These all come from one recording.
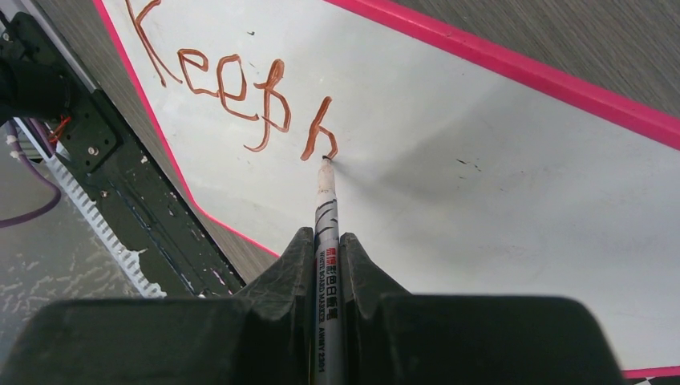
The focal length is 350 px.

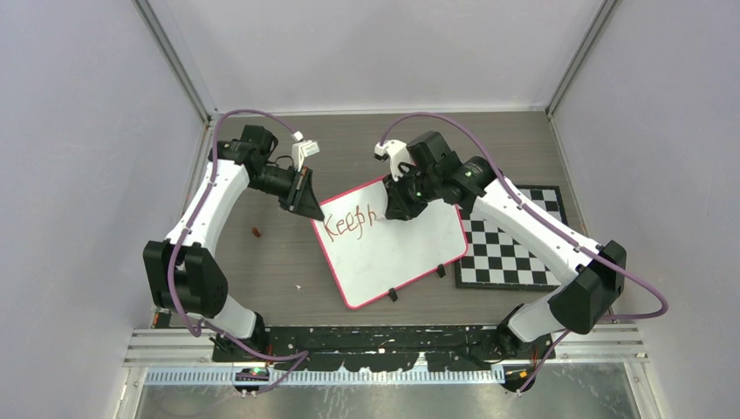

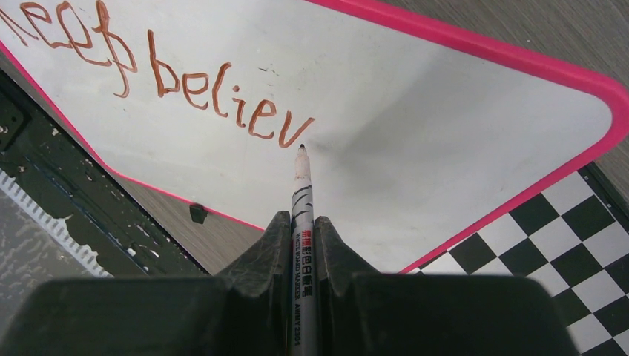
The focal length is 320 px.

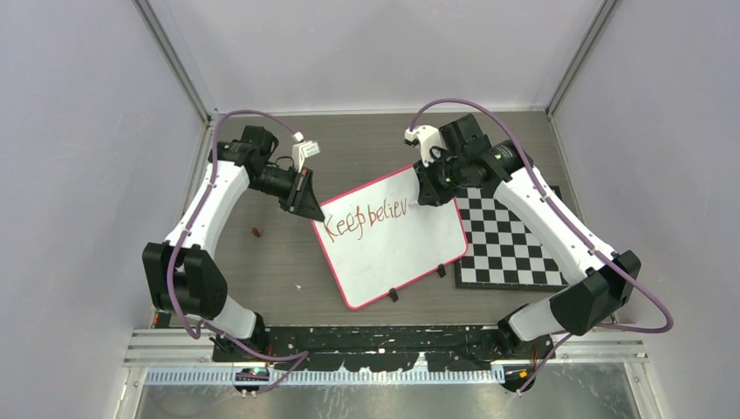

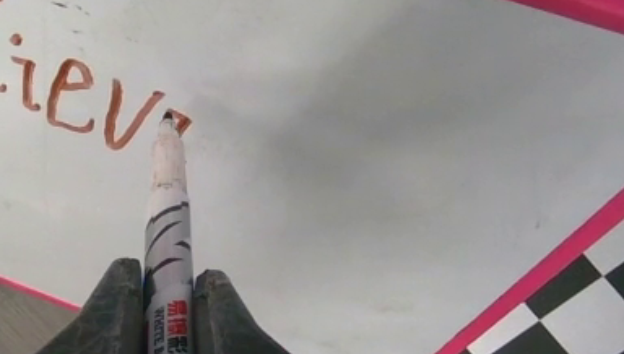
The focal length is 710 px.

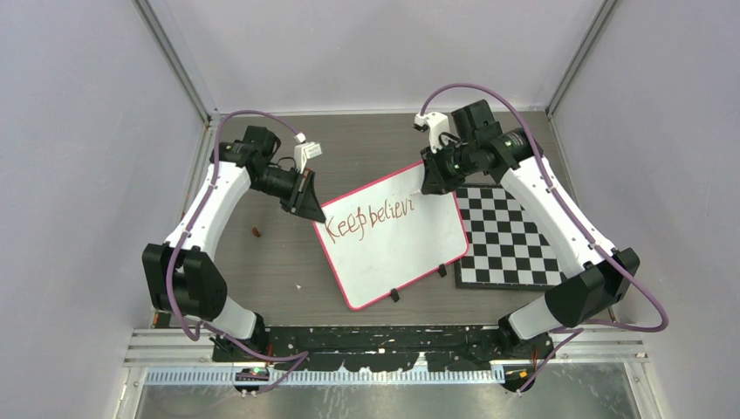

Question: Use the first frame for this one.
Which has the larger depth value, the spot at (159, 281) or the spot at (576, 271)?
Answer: The spot at (159, 281).

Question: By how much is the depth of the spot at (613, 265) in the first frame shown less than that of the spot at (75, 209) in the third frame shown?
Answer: 272 millimeters.

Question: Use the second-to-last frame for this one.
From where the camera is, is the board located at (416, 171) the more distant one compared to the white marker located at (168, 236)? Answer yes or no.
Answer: Yes.

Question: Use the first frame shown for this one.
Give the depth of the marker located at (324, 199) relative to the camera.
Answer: 149 millimeters.

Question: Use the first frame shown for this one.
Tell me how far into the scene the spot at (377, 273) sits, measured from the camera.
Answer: 96 millimeters.

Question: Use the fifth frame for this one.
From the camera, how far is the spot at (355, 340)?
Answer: 295 millimeters.

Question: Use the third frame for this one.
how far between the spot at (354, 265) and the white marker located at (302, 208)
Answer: 52 millimeters.

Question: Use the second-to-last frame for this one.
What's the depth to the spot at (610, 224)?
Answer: 193 millimeters.

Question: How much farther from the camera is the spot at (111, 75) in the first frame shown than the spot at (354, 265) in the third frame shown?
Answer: 312 millimeters.

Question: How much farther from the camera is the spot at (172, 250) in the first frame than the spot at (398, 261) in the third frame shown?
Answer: 108 millimeters.

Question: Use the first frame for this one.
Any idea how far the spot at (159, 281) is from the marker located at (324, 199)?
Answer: 360 millimeters.

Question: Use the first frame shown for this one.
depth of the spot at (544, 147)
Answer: 120 millimeters.

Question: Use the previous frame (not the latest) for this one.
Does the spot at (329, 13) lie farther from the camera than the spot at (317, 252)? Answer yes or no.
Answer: No.

